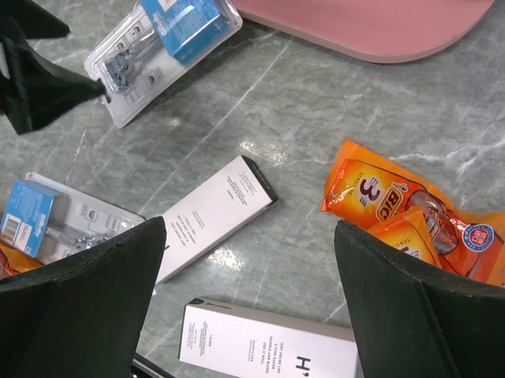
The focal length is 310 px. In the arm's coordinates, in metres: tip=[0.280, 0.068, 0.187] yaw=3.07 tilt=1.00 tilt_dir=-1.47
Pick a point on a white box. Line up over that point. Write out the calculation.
White box: pixel (237, 193)
Going straight down, the gripper lands at: (299, 222)
Gap right in the image ≈ -0.054 m
Gap up in the image ≈ 0.028 m
Image right, in the arm's axes = (cos(yaw), sin(yaw)) = (cos(3.07), sin(3.07)) = (-0.997, 0.072)
Image up, in the arm's axes = (-sin(yaw), cos(yaw)) = (-0.072, -0.997)
Move = gap right × image right + gap up × image up = -0.054 × (-0.997, 0.072) + 0.028 × (-0.072, -0.997) = (0.052, -0.032) m
New position = tip + move = (0.280, 0.068) + (0.052, -0.032) = (0.332, 0.036) m
Distance to move = √(0.052² + (-0.032)²) = 0.061 m
Lined up to begin with (within 0.02 m)? 0.061 ≥ 0.02, so no
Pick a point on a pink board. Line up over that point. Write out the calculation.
Pink board: pixel (372, 31)
Going straight down, the gripper lands at: (299, 222)
Gap right in the image ≈ 0.076 m
Gap up in the image ≈ 0.179 m
Image right, in the arm's axes = (cos(yaw), sin(yaw)) = (cos(3.07), sin(3.07)) = (-0.997, 0.072)
Image up, in the arm's axes = (-sin(yaw), cos(yaw)) = (-0.072, -0.997)
Move = gap right × image right + gap up × image up = 0.076 × (-0.997, 0.072) + 0.179 × (-0.072, -0.997) = (-0.089, -0.173) m
New position = tip + move = (0.280, 0.068) + (-0.089, -0.173) = (0.191, -0.105) m
Distance to move = √((-0.089)² + (-0.173)²) = 0.195 m
Lined up to begin with (within 0.02 m)? 0.195 ≥ 0.02, so no
